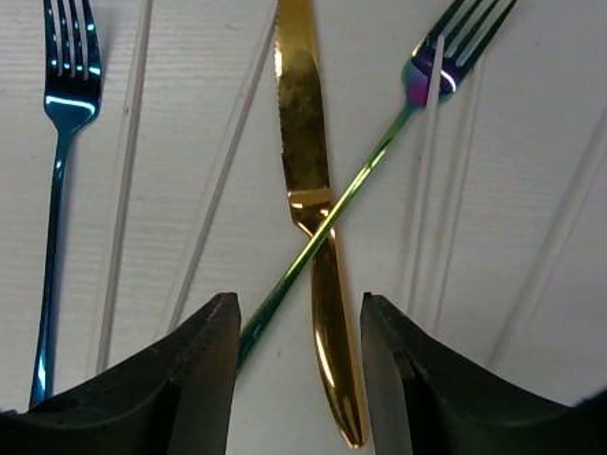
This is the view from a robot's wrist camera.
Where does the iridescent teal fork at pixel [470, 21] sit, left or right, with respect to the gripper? Right.
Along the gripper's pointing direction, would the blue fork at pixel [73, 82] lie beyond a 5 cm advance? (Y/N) Y.
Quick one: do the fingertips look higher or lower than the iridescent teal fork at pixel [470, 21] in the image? Lower.
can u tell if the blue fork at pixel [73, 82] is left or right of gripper Left.
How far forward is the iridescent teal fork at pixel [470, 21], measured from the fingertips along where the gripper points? 12.7 cm.
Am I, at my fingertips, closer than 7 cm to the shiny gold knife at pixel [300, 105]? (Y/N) N.
